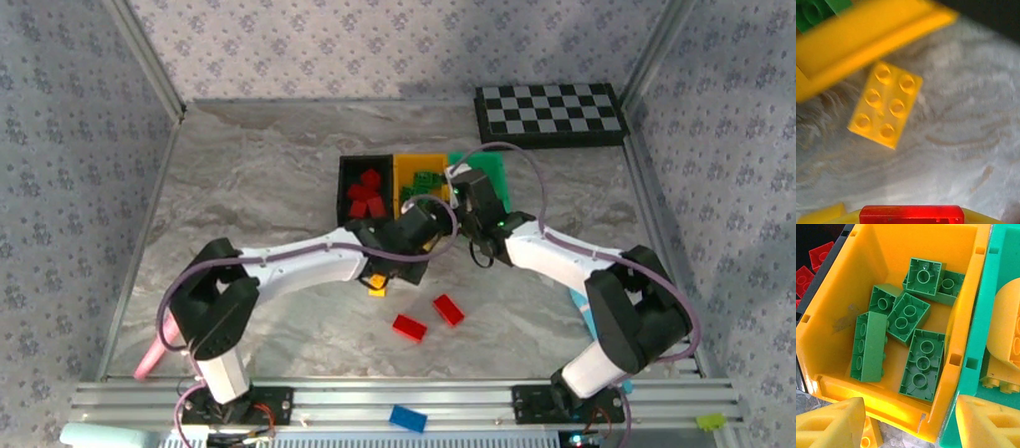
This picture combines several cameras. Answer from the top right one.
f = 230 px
est. length of the yellow brick near x=885, y=104 - 48 mm
the yellow brick near x=885, y=104 span across - 32 mm
depth to the yellow bin near x=864, y=33 - 121 mm
